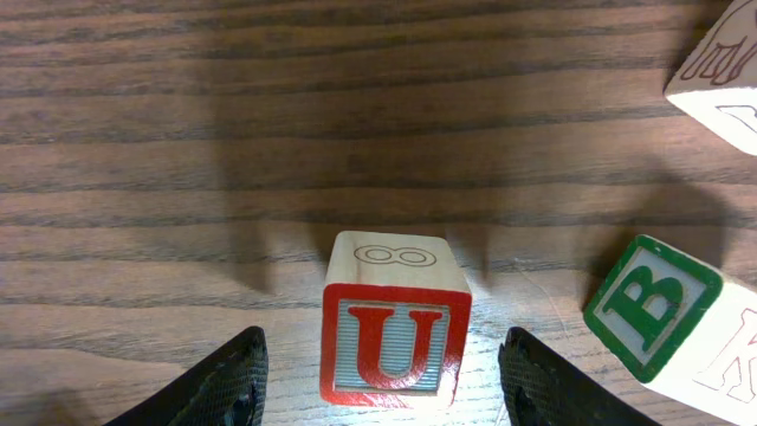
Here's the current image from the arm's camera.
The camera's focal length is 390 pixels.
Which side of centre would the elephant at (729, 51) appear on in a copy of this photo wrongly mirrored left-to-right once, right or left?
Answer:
left
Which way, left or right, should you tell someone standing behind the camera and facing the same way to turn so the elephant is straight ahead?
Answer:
right
